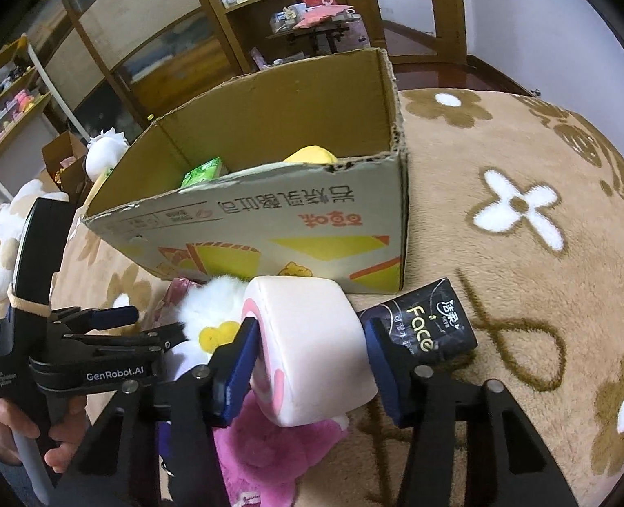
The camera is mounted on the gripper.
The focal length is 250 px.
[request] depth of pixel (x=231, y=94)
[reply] 7.3 inches.
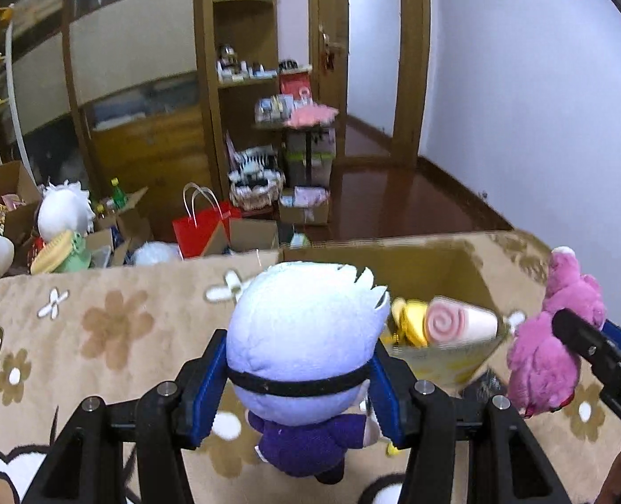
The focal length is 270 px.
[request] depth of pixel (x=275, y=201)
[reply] 50.6 inches.
